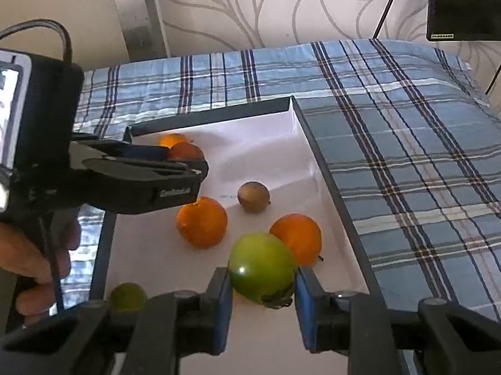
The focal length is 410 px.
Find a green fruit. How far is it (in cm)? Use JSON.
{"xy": [261, 261], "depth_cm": 14.0}
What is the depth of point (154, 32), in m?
0.652
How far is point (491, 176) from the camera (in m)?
0.355
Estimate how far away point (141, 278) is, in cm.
30.3
